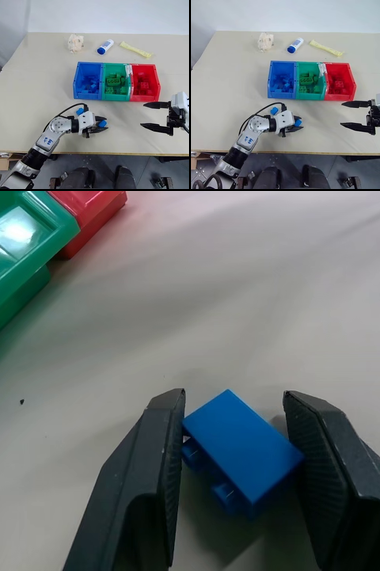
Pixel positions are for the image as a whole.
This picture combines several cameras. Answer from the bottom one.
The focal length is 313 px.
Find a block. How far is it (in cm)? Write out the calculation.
Location: (242, 448)
Edge pixels: (190, 414), (273, 489)
Size in the image = sqrt((273 - 190)^2 + (489 - 414)^2) = 112 px
Physical size: about 3.3 cm
Depth = focal length * physical size / size in the image = 313 * 3.3 / 112 = 9.2 cm
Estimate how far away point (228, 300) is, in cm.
15.8
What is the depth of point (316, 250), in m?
0.181
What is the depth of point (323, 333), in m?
0.134
